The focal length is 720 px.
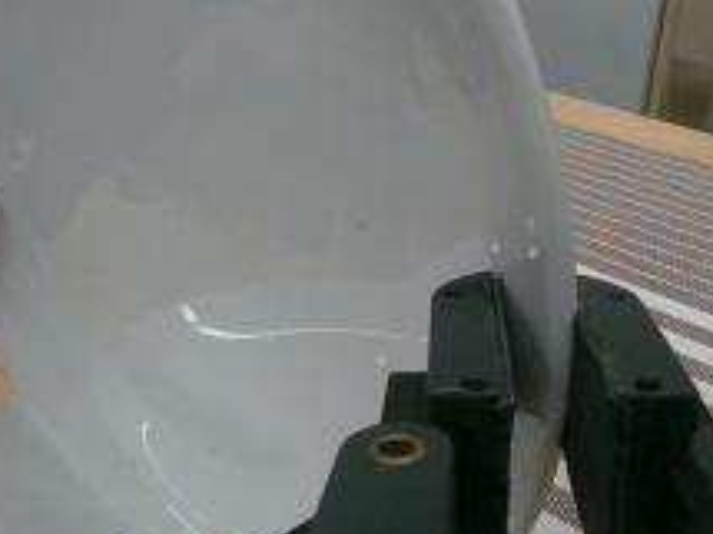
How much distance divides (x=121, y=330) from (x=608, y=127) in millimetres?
370

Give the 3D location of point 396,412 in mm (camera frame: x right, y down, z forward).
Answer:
(5, 17, 82)

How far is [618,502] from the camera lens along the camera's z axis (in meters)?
0.07

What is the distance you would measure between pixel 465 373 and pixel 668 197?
355 mm

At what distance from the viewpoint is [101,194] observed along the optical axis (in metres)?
0.20

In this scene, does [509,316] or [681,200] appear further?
[681,200]

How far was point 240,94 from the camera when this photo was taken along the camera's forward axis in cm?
15.7

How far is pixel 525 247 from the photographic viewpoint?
89mm

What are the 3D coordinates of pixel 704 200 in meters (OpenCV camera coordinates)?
(0.196, -0.038, 0.382)

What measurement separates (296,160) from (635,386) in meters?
0.10

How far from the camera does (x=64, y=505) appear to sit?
0.23 metres

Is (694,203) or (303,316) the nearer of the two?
(303,316)

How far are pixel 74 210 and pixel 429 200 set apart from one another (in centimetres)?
12.1

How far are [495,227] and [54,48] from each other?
0.14 meters

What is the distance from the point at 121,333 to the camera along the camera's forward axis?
20.7cm

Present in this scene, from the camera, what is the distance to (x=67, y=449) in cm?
21.9

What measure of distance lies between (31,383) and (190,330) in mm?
60

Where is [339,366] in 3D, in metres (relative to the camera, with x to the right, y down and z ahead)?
(-0.003, 0.022, 0.162)

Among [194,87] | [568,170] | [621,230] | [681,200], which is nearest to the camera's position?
[194,87]

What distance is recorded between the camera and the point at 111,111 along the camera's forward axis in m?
0.19

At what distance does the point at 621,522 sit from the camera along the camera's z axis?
0.234ft

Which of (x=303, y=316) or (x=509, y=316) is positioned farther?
(x=303, y=316)

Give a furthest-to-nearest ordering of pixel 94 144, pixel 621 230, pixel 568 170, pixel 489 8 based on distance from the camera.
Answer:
1. pixel 568 170
2. pixel 621 230
3. pixel 94 144
4. pixel 489 8
